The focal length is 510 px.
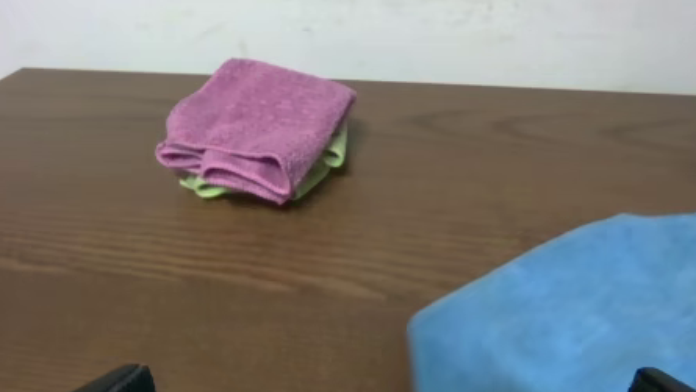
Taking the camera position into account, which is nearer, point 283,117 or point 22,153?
point 283,117

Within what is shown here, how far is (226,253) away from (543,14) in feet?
1.426

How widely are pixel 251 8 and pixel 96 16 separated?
0.675 feet

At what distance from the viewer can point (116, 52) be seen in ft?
2.262

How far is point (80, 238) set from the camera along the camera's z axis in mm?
396

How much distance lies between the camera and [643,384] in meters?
0.083

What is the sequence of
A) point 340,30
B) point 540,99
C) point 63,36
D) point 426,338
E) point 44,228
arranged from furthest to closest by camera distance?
point 63,36 > point 340,30 > point 540,99 > point 44,228 > point 426,338

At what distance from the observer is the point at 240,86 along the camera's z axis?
0.456 meters

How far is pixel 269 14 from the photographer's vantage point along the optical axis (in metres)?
0.621

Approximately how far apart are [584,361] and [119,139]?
46.1 cm

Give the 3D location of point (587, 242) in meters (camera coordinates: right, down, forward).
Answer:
(0.171, 0.033, 0.348)

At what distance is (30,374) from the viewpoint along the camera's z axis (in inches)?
11.62

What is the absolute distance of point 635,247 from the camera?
0.342m

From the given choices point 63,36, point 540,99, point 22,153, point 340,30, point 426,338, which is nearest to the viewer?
point 426,338

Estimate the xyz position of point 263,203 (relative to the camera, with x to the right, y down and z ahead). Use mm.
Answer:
(-68, 7, 420)

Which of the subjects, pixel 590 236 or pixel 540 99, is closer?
pixel 590 236

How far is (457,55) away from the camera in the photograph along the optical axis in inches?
23.73

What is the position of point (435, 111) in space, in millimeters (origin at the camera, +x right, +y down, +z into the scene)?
(95, -91, 546)

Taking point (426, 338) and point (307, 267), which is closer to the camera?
point (426, 338)

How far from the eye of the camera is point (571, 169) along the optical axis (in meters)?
0.440

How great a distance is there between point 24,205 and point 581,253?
0.439 metres

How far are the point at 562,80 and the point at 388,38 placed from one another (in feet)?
0.701

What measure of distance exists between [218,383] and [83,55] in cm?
58.0
